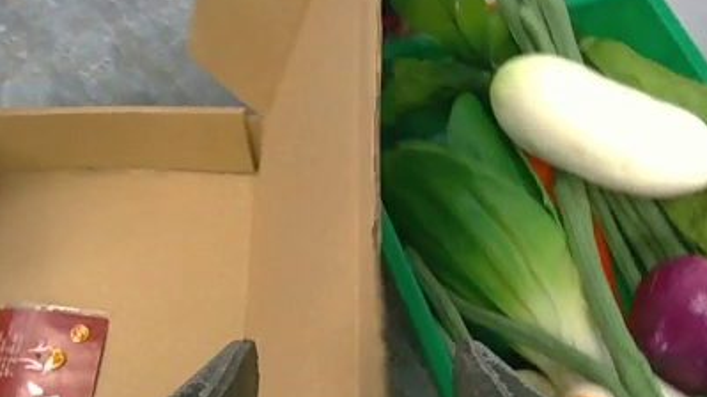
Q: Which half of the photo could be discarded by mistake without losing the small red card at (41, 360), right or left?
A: right
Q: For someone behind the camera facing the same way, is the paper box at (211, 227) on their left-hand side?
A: yes
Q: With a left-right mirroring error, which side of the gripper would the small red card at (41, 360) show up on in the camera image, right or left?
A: right
